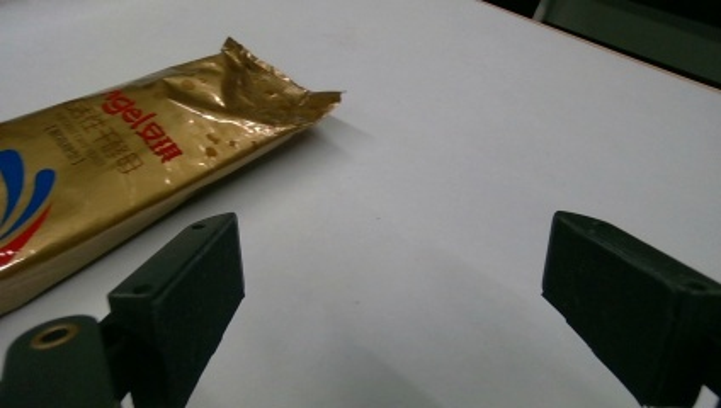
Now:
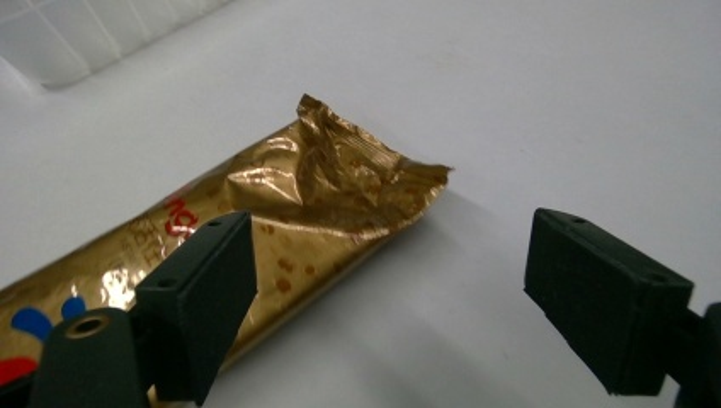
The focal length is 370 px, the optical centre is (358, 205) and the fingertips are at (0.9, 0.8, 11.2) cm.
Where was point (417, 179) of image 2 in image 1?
[319, 101]
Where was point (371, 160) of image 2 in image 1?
[283, 91]
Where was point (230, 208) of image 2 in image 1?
[165, 97]
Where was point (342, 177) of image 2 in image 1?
[258, 99]
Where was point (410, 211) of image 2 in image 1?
[313, 118]
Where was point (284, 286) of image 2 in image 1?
[211, 153]
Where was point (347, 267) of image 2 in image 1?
[262, 149]
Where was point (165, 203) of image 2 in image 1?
[104, 92]
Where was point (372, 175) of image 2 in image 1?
[283, 100]
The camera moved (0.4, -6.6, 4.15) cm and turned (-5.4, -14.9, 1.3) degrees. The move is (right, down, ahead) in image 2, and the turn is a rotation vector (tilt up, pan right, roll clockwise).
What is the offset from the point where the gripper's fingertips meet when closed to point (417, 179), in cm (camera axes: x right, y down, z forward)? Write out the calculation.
Same point in image 1: (319, 101)
Lens distortion: small
Without the rotation = (319, 101) rotated by (5.4, 14.9, -1.3) degrees = (413, 61)
Disparity in y = 61 - 179 = -118 px
Pixels from centre = 61 - 205 = -144 px
Depth = (focal length * move down - pixels from centre * move ahead) / disparity = (370 * (-6.6) - (-144) * 4.15) / (-118) = (-2442 - (-597.6)) / (-118) = -1844.4 / (-118) = 15.6 cm
Right of the camera = (x - centre x) * depth / focal length = (417 - 358) * 15.6 / 370 = 2.5 cm
Down from the camera = (y - centre y) * depth / focal length = (179 - 205) * 15.6 / 370 = -1.1 cm
Offset = (right, down, depth) - fingertips = (2.5, -1.1, 15.6) - (0.9, 0.8, 11.2) = (1.6, -1.9, 4.4) cm
Would closing now pinch that exact spot? no
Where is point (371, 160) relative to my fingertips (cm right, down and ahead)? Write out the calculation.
Same point in image 1: (283, 91)
Lens distortion: small
Without the rotation = (283, 91) rotated by (5.4, 14.9, -1.3) degrees = (376, 55)
Disparity in y = 55 - 160 = -105 px
Pixels from centre = 55 - 205 = -150 px
Depth = (focal length * move down - pixels from centre * move ahead) / disparity = (370 * (-6.6) - (-150) * 4.15) / (-105) = (-2442 - (-622.5)) / (-105) = -1819.5 / (-105) = 17.3 cm
Right of the camera = (x - centre x) * depth / focal length = (371 - 358) * 17.3 / 370 = 0.6 cm
Down from the camera = (y - centre y) * depth / focal length = (160 - 205) * 17.3 / 370 = -2.1 cm
Offset = (right, down, depth) - fingertips = (0.6, -2.1, 17.3) - (0.9, 0.8, 11.2) = (-0.3, -2.9, 6.1) cm
Would closing now pinch that exact spot? no
